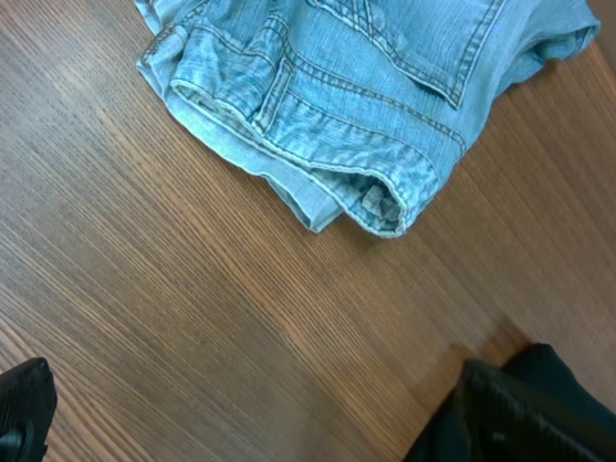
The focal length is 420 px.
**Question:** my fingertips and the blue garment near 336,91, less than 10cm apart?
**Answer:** no

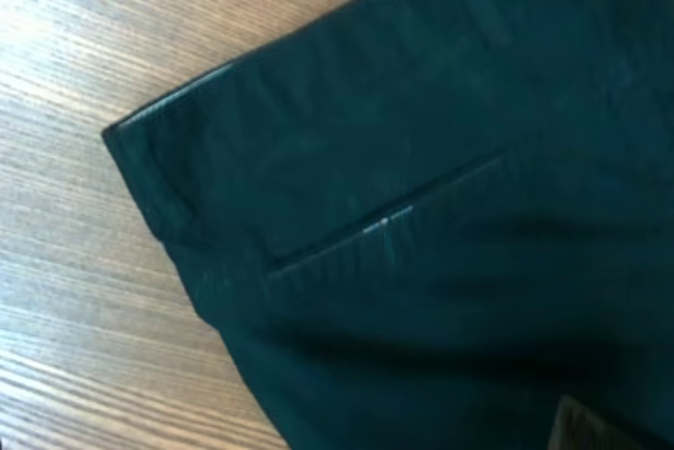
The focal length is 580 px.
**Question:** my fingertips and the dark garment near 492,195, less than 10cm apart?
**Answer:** no

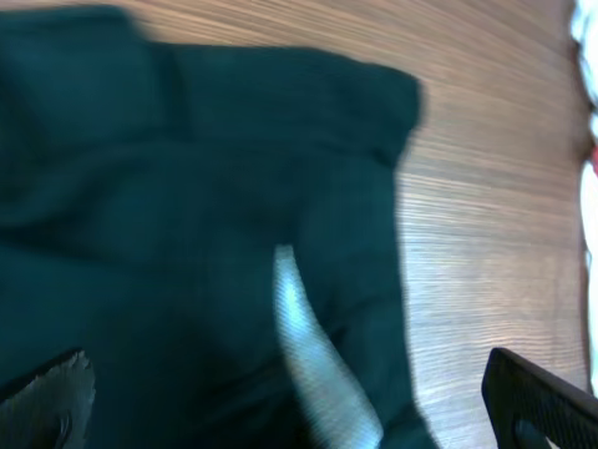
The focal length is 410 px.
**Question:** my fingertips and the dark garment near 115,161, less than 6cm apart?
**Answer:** no

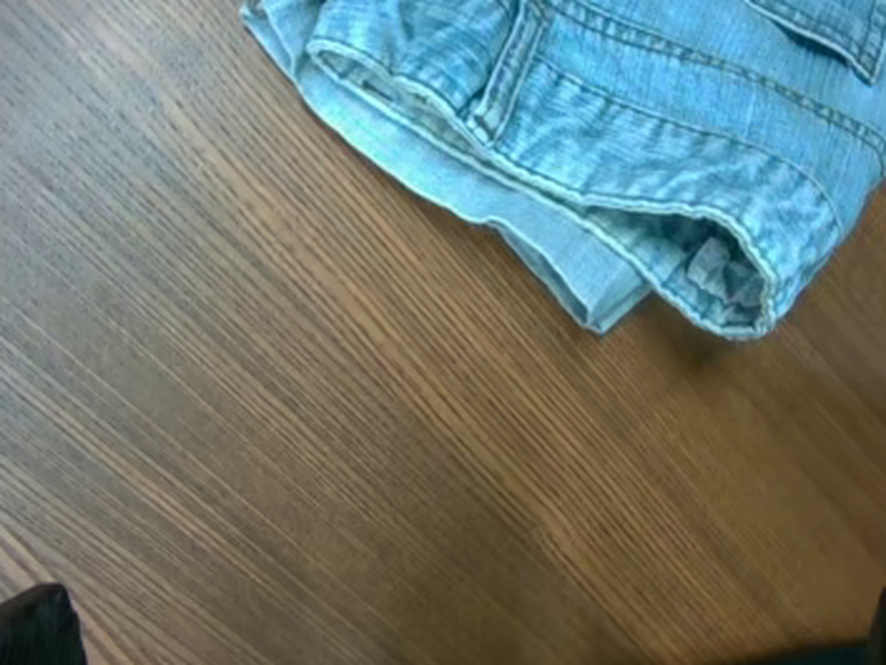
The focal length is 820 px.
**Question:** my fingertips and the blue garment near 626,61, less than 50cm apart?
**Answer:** yes

